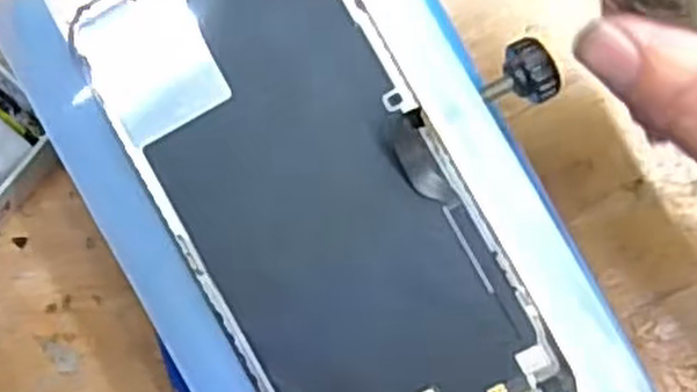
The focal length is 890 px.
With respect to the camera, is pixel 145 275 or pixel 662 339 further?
pixel 662 339

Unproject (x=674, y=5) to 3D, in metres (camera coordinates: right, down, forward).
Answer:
(0.076, -0.046, 0.225)

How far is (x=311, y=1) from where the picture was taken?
239 millimetres

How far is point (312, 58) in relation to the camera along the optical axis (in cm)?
24.1

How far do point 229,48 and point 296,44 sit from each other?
0.018 metres

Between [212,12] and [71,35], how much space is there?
40mm

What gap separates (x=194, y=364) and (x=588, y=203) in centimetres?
20.3

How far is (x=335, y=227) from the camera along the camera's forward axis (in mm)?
245

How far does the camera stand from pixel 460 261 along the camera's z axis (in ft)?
0.800

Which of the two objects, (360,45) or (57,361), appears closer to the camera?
(360,45)

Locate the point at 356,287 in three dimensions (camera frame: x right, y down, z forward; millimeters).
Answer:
(2, 25, 245)

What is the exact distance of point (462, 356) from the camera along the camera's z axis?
0.244 m

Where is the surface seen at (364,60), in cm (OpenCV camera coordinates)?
(0.4, -3.6, 24.0)

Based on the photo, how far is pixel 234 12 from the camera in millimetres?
240

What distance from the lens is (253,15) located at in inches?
9.45

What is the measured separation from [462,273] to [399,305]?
19mm

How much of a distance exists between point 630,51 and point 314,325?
0.106 metres

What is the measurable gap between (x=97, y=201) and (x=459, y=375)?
0.356 feet

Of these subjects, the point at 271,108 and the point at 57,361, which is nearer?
the point at 271,108

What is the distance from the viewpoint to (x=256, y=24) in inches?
9.45

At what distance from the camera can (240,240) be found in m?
0.242
